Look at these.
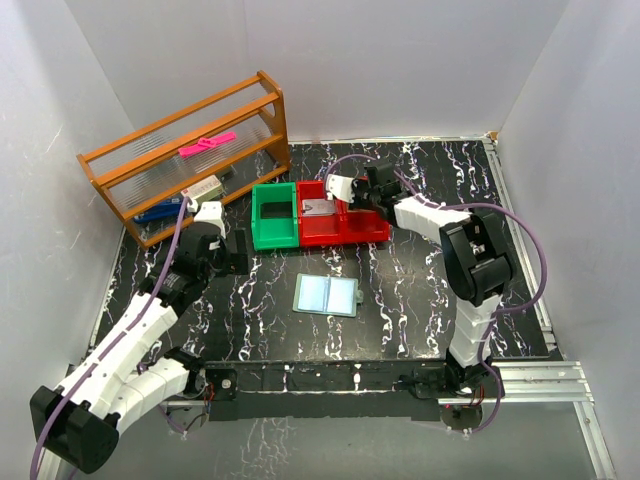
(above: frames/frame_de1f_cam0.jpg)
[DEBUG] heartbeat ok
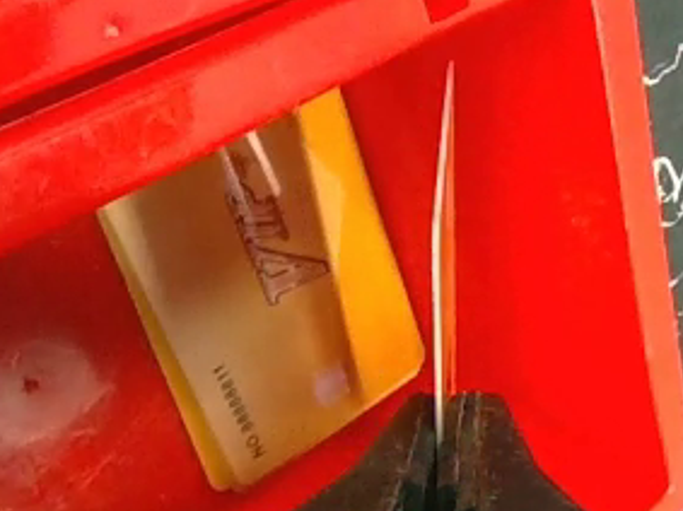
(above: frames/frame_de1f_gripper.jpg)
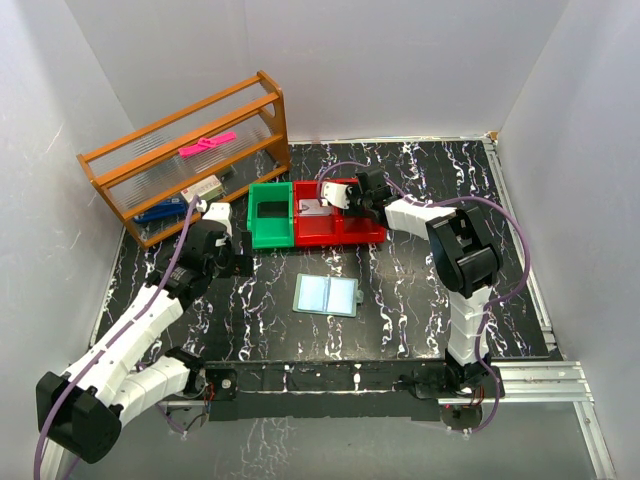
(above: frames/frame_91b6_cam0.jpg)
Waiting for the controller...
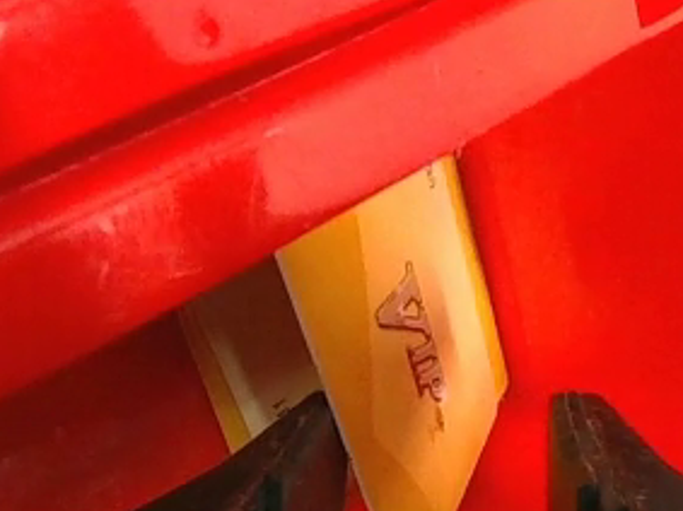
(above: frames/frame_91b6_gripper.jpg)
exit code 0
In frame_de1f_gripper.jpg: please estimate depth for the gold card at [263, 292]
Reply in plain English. Roughly 20.0cm.
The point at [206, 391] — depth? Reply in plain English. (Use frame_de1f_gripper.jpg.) Somewhere near 19.7cm.
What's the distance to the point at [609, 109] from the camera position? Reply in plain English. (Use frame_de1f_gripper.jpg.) Its depth is about 13.9cm.
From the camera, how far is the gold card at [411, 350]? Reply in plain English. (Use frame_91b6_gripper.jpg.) Its depth is about 14.9cm.
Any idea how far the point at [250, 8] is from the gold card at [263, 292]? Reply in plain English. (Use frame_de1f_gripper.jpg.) That's roughly 9.9cm.
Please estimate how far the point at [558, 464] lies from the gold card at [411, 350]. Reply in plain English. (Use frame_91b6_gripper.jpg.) 3.3cm or so.
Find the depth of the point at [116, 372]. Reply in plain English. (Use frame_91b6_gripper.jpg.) 15.0cm.
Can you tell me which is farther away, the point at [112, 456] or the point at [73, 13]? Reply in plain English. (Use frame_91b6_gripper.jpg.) The point at [112, 456], I'd say.
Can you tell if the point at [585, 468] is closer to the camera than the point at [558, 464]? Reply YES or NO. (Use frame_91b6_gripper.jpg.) YES
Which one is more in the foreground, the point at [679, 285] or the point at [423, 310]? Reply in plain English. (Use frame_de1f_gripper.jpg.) I'd say the point at [423, 310].
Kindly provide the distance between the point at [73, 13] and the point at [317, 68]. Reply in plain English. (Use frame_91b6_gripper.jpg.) Around 1.7cm, point to point.
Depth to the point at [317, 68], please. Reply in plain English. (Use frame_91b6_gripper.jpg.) It's 6.8cm away.
